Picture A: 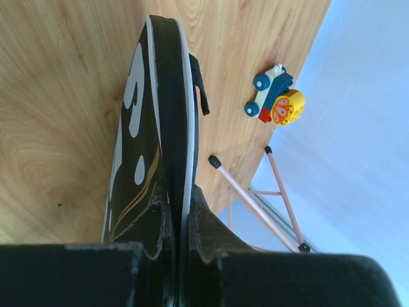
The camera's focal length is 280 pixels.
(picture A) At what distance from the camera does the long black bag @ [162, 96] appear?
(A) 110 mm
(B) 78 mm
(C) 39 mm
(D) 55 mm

(A) 110 mm

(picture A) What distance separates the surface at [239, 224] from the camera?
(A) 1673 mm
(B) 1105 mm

(B) 1105 mm

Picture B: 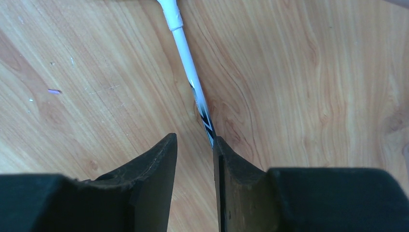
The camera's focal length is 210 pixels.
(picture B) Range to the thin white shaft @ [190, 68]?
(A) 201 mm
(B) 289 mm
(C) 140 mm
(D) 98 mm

(C) 140 mm

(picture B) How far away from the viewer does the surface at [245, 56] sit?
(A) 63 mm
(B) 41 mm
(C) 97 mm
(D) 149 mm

(D) 149 mm

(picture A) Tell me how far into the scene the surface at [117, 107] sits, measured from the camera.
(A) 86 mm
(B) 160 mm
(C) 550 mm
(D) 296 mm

(D) 296 mm

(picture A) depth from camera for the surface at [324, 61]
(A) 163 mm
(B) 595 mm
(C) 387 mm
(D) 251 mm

(B) 595 mm

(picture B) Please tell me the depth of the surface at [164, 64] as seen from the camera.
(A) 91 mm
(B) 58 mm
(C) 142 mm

(C) 142 mm

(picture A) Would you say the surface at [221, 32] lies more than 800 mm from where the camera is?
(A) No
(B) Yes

(A) No

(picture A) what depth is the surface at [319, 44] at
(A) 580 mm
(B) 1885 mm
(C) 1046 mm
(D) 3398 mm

(A) 580 mm

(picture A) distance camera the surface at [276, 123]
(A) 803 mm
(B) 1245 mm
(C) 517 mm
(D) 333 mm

(C) 517 mm

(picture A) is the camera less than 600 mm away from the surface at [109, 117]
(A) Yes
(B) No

(A) Yes

